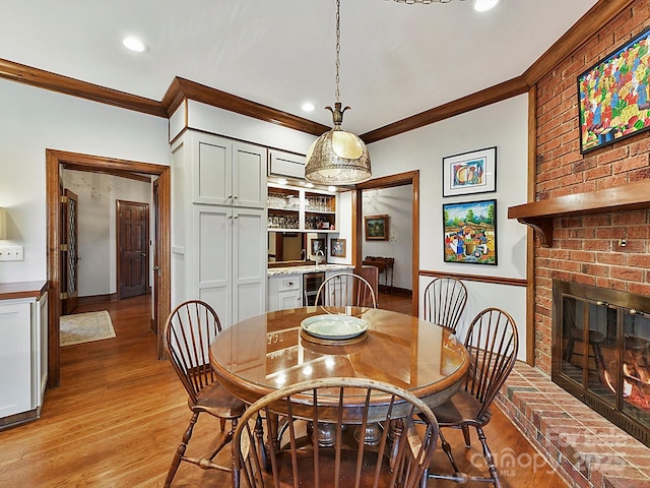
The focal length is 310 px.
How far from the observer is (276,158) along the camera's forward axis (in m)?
3.50

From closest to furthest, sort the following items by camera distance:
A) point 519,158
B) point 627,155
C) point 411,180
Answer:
point 627,155
point 519,158
point 411,180

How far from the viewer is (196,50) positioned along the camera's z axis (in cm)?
228

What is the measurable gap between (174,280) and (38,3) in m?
2.29

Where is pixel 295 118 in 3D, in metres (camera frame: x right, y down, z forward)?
(-0.34, -1.42, 3.52)

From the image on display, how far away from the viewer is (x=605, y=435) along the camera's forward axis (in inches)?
68.0

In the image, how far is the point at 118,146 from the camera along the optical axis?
9.87 ft

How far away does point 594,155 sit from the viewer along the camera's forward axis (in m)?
2.05

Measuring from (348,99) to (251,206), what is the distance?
4.80 feet

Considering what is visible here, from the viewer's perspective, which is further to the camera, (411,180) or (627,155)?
(411,180)

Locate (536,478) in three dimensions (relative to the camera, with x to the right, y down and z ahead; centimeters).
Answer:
(117, 129, 171)

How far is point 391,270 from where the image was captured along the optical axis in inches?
297

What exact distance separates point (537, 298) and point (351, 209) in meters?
2.51

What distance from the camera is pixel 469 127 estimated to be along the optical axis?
3.08 m

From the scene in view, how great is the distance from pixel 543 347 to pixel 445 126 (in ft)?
7.42

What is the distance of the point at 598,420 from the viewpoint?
73.4 inches

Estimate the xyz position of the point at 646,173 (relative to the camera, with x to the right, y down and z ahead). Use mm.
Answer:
(1755, -385, 1700)

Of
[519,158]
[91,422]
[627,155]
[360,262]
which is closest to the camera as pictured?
[627,155]

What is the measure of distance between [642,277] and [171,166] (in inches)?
152

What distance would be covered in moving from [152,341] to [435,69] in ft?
13.8

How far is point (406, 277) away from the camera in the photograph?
286 inches

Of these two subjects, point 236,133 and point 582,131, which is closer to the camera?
point 582,131

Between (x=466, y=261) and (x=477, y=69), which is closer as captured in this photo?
(x=477, y=69)
